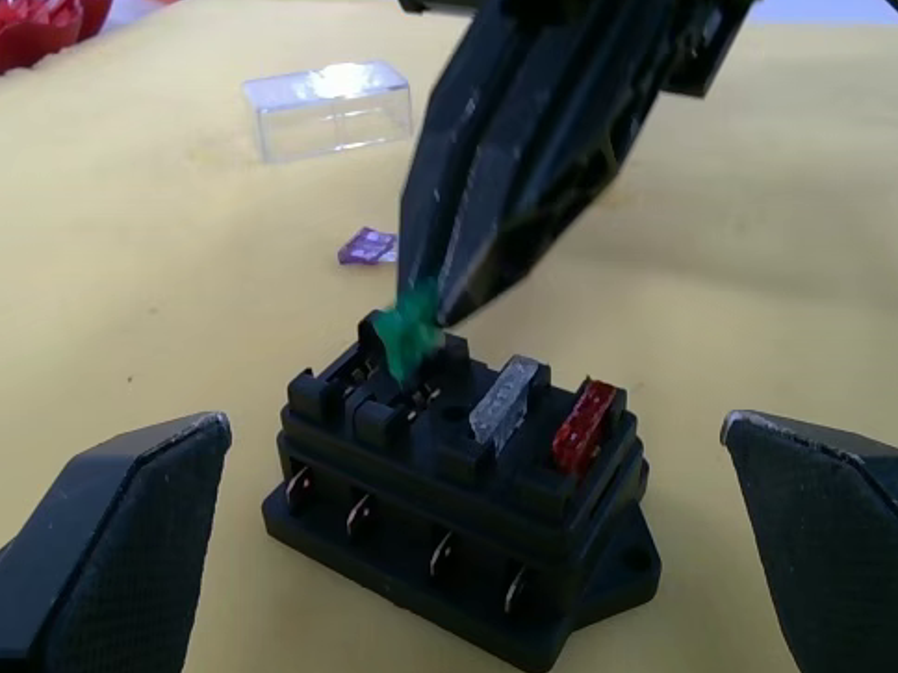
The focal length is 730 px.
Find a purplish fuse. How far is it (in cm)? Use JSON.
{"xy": [366, 243], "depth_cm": 23.7}
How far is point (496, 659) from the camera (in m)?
0.131
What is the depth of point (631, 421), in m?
0.133
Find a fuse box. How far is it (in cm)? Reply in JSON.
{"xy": [455, 512], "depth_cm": 12.7}
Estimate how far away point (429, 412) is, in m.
0.135
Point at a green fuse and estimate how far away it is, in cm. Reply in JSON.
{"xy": [405, 336], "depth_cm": 13.4}
